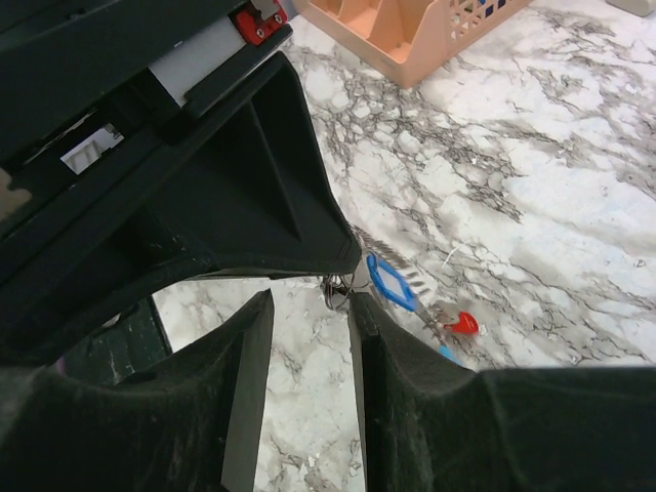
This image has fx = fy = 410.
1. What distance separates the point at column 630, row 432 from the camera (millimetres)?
31
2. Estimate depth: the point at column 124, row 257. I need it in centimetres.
8.0
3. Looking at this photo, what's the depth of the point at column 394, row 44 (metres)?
0.571
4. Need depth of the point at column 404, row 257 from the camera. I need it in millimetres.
418
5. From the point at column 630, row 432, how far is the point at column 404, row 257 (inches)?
15.4
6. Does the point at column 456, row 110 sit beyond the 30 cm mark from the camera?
Yes
